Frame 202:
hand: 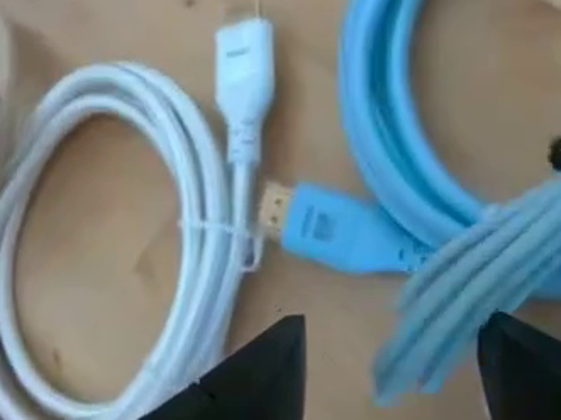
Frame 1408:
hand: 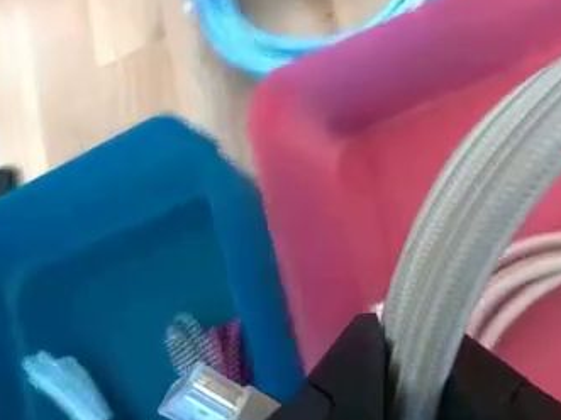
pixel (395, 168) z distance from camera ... 9.6 inches
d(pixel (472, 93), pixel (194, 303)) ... 6.5 inches
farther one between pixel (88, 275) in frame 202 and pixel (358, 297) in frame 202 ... pixel (88, 275) in frame 202
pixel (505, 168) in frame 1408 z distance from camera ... 2.7 inches
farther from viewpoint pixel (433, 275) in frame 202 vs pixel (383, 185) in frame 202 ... pixel (383, 185) in frame 202
